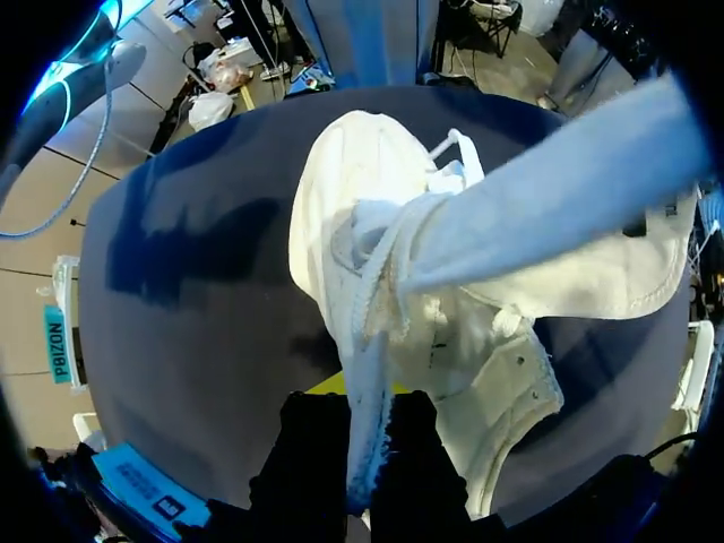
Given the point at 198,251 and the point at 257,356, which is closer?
the point at 257,356

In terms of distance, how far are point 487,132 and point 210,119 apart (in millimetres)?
1683

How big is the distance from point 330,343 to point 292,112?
0.272 m

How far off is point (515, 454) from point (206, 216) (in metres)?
0.454

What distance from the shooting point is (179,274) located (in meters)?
0.242

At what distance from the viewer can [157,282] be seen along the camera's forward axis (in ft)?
0.814

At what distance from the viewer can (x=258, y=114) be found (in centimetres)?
24.6

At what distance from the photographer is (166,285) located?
244mm

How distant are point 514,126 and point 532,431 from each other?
1.141 ft

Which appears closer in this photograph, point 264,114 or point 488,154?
point 488,154

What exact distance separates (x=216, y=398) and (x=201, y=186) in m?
0.268

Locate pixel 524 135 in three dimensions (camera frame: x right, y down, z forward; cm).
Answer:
(19.4, -16.8, 19.5)

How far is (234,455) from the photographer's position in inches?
8.27

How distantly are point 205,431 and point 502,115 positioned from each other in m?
0.551

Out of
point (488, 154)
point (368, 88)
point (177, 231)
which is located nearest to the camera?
point (488, 154)

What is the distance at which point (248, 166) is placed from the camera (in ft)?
0.782

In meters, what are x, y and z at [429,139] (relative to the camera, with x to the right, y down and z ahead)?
(0.072, -0.142, 0.211)

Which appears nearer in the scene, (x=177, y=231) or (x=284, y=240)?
(x=284, y=240)

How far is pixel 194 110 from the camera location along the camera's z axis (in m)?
1.006

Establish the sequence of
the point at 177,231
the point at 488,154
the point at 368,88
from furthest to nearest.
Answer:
the point at 177,231, the point at 368,88, the point at 488,154

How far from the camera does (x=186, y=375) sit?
22.9 cm

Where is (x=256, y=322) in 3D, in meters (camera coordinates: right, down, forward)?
(-0.103, 0.046, 0.219)

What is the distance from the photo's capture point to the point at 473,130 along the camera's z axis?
205 millimetres
